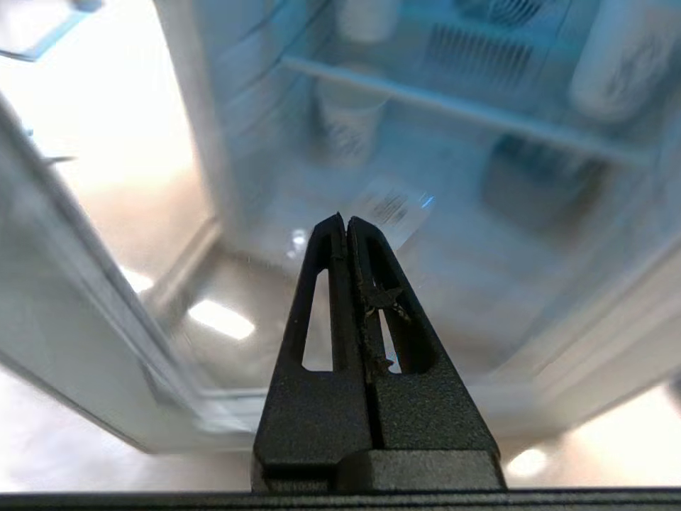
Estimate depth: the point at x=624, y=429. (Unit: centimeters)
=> 42.4
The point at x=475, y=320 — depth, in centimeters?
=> 44.4
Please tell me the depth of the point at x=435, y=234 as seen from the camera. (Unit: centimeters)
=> 47.2
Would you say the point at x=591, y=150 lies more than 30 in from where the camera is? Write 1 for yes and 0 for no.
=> 0
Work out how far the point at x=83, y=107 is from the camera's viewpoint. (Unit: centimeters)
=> 66.8
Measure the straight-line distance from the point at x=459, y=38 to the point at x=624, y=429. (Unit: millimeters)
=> 377
